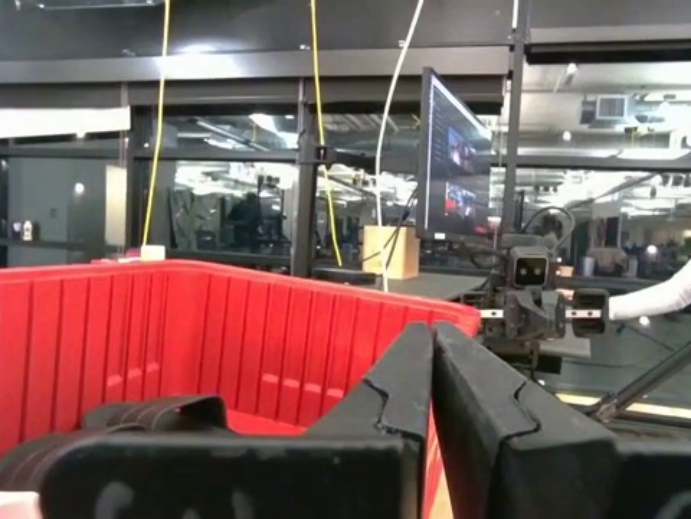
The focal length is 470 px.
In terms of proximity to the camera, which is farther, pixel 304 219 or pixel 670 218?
pixel 670 218

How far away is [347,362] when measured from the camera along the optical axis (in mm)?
618

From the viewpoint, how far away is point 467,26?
2970 mm

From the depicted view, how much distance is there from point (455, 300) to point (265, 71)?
10.043 ft

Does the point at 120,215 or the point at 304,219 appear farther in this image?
the point at 120,215

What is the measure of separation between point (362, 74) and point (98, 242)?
2.978 meters

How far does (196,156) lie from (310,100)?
1329mm

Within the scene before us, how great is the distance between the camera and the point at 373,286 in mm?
1274

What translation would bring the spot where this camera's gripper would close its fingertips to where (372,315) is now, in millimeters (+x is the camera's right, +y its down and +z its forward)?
(16, 52, 498)

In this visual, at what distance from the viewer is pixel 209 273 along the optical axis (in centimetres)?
69.6

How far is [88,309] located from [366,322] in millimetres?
323

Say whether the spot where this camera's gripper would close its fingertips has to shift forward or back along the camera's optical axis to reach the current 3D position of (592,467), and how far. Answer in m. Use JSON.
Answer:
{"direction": "back", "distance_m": 0.071}

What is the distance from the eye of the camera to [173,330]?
67.8cm

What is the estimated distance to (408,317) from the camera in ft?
1.932

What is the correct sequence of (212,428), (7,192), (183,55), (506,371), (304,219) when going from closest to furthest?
(506,371) → (212,428) → (304,219) → (183,55) → (7,192)

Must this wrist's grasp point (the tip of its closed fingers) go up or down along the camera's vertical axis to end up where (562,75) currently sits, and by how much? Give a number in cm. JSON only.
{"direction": "up", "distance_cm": 124.3}

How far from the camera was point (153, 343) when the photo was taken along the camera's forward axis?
0.650 metres

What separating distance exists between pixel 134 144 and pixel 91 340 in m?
4.382

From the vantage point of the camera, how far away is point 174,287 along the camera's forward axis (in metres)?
0.671

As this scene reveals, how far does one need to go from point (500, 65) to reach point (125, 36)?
128.87 inches

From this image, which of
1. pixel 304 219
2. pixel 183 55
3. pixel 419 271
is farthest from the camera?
pixel 183 55

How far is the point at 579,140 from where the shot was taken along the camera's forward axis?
3.176 meters

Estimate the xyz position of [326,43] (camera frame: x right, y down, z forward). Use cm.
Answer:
(-13.4, -157.4, 343.8)

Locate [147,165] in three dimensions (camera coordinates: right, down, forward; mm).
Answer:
(-1795, -861, 4430)

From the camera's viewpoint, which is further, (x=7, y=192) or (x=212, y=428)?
(x=7, y=192)

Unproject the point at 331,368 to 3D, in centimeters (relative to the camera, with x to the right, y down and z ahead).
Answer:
(-1.7, 14.6, 62.7)

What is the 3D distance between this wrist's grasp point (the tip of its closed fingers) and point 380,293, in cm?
50.7
